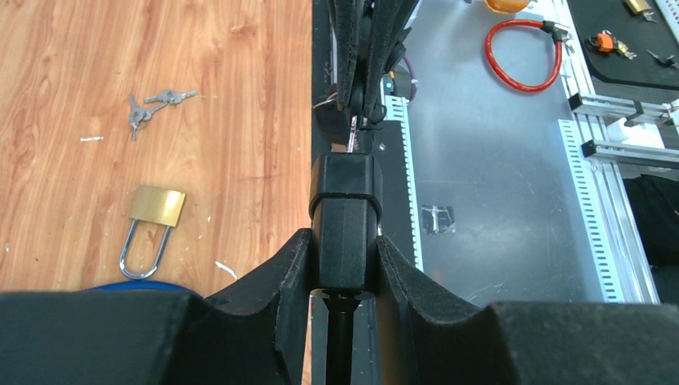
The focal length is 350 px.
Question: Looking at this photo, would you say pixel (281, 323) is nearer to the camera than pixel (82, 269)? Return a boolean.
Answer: true

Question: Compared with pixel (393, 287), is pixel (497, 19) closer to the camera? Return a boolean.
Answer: false

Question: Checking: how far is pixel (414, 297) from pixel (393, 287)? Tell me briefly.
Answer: approx 0.8 cm

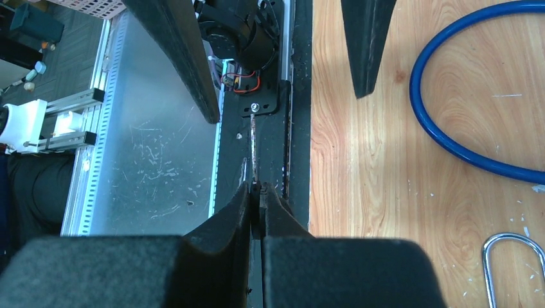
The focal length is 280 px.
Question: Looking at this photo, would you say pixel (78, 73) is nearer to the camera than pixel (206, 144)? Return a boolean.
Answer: false

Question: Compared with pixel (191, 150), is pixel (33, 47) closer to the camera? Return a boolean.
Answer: false

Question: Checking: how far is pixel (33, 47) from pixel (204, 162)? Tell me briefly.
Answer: approx 419.4 cm

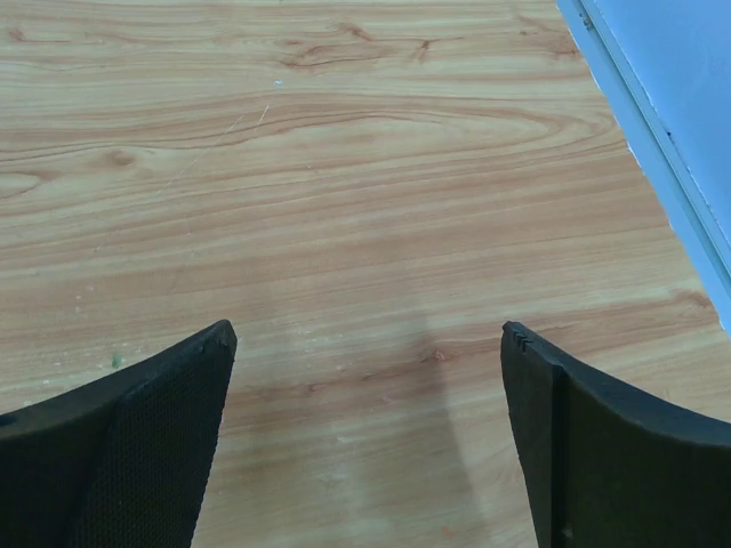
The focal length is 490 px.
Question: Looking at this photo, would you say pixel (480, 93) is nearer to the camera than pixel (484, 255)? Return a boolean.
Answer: false

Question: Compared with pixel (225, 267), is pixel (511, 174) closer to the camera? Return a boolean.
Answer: false

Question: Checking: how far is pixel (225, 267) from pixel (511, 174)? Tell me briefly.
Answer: approx 14.8 cm

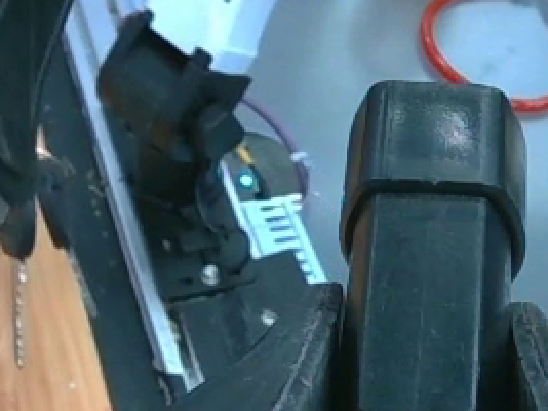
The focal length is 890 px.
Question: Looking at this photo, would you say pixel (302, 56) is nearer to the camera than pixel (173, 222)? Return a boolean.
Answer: false

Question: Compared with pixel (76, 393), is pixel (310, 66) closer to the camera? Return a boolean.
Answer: false

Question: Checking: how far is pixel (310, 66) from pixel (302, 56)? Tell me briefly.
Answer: approx 1.4 cm

